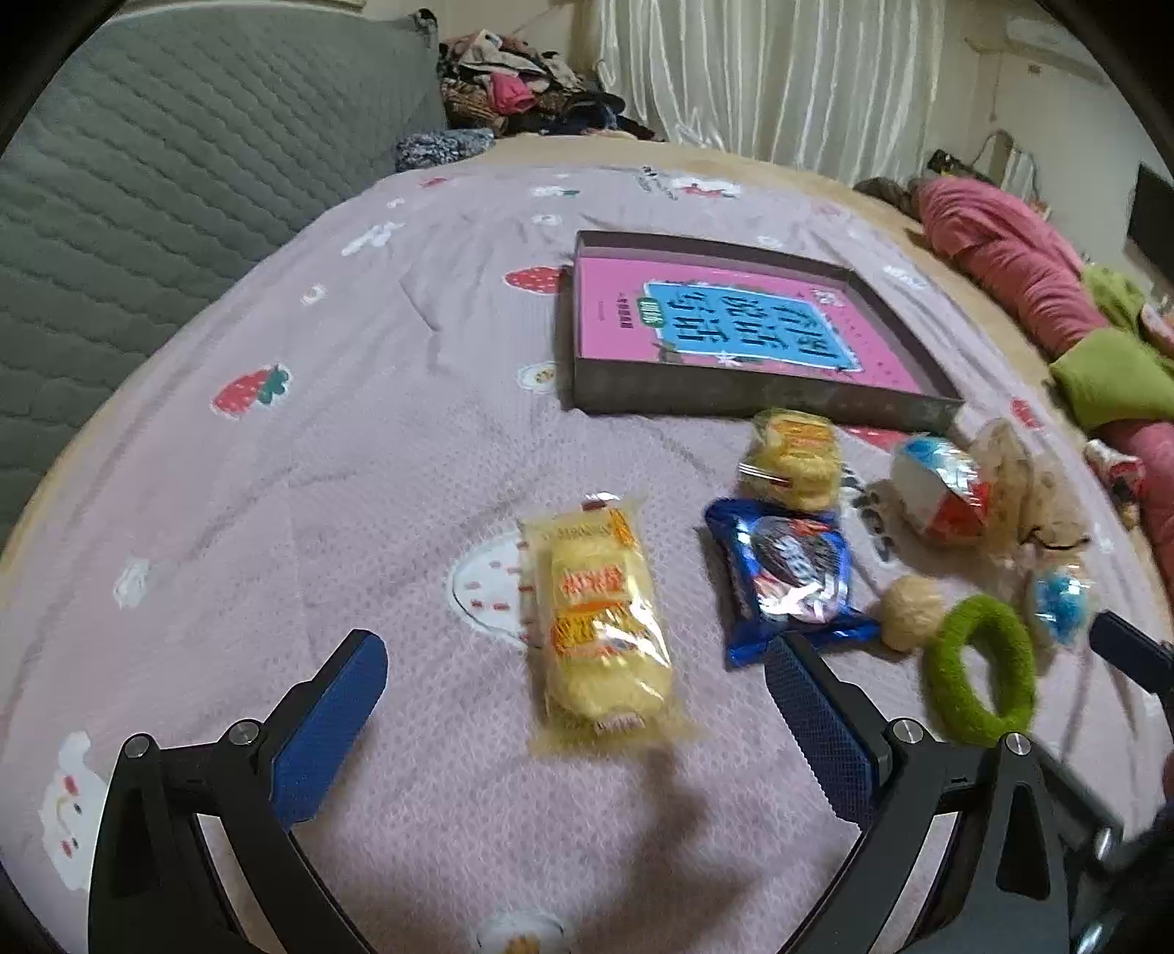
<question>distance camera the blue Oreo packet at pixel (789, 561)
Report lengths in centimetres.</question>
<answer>Around 17.2 cm</answer>
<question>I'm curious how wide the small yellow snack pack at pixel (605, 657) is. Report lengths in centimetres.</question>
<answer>Around 4.1 cm</answer>
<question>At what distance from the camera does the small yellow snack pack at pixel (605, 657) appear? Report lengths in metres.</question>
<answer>Around 0.141 m</answer>
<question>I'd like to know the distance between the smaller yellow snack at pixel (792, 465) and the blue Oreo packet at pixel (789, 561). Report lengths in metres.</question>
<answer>Around 0.044 m</answer>
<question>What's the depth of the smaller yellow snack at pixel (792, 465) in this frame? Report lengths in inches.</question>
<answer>Around 7.3 in</answer>
